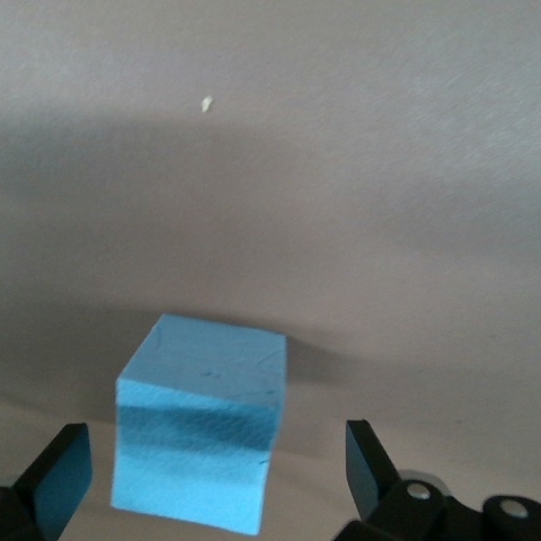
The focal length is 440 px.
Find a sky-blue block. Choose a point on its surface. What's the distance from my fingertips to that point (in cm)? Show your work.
Where the fingertips would meet: pixel (218, 431), depth ≈ 16.4 cm
Sky-blue block: pixel (201, 389), depth ≈ 15.1 cm
Forward = object depth − fingertip depth = 15.1 − 16.4 = -1.3 cm
Right of the fingertips ≈ -0.5 cm
Down from the fingertips ≈ -1.9 cm
Total distance = √(forward² + right² + down²) = √((-1.3)² + (-0.5)² + (-1.9)²) = 2.4 cm
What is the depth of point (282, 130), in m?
0.178
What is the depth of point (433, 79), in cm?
16.7
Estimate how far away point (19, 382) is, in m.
0.229
